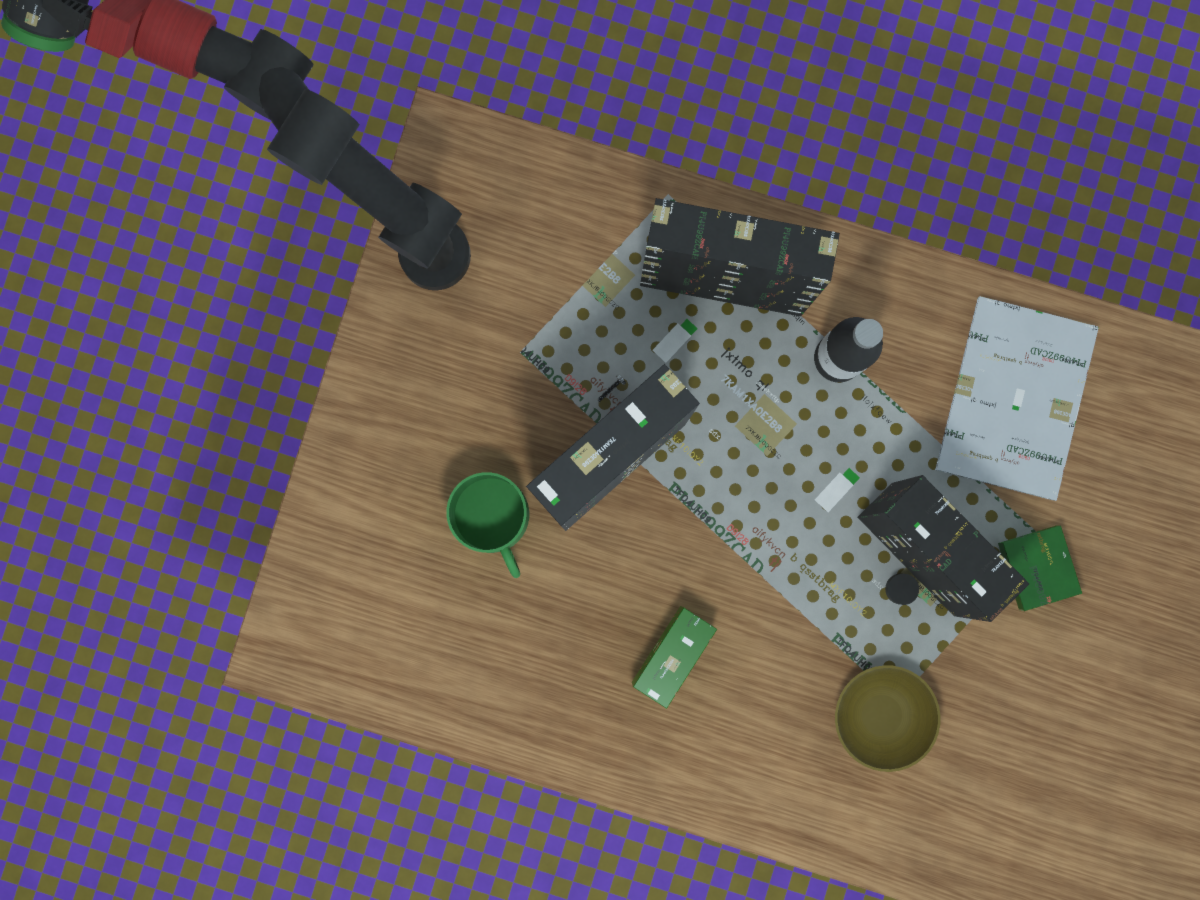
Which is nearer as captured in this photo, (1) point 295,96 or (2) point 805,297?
(1) point 295,96

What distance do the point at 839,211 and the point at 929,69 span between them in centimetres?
29.0

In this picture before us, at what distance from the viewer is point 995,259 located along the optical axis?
2.965 m

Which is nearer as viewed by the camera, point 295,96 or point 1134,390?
point 295,96

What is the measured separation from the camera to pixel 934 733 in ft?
6.666

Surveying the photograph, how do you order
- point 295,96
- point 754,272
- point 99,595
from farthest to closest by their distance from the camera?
point 99,595 → point 754,272 → point 295,96

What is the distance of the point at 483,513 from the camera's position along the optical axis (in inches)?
82.04

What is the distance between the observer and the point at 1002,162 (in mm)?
2975

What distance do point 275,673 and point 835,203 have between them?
4.504 ft

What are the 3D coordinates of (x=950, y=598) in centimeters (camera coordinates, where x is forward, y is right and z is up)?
(199.0, 39.9, -16.9)

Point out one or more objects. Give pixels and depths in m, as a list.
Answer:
- mug (488, 515): 2.084 m
- cylinder (902, 589): 2.063 m

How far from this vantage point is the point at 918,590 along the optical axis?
2063mm

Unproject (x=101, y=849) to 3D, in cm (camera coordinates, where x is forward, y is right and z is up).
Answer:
(289.7, -82.6, -66.2)

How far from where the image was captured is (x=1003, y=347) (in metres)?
2.092

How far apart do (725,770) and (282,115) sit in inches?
35.91

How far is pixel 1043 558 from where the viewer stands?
6.756ft

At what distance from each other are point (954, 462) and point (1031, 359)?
155 mm

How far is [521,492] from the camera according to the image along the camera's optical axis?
6.612 feet
